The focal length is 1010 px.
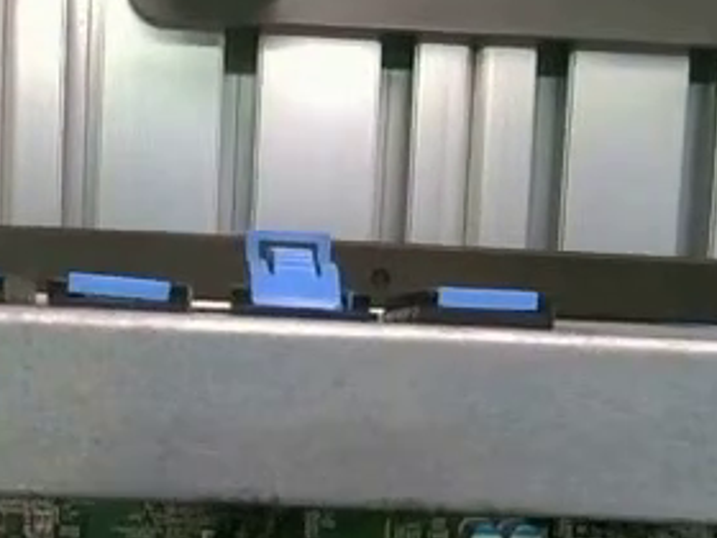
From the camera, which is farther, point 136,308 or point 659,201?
point 659,201

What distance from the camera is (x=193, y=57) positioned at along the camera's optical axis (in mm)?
257

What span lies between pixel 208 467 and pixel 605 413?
36 millimetres

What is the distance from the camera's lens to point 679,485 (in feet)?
0.31

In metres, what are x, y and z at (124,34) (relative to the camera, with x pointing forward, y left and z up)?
(0.254, 0.059, 0.058)

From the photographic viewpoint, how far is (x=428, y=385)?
0.09 metres

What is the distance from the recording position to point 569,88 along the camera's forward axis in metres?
0.27

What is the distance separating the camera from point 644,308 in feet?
0.84

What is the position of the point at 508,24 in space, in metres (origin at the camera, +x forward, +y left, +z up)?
(0.264, -0.036, 0.060)

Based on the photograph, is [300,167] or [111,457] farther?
[300,167]

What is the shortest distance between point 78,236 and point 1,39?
0.183 ft

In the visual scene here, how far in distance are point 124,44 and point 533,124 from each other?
10.6cm

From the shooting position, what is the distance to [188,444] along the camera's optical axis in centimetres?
8.7

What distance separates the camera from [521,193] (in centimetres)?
26.9

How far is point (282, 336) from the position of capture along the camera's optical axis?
89 millimetres

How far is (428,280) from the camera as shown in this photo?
24.7cm

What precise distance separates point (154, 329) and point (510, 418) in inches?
1.30

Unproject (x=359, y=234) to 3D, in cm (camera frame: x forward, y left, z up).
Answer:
(26.1, 0.0, 0.8)

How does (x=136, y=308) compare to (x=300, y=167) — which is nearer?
(x=136, y=308)

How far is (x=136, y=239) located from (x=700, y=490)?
0.553 ft
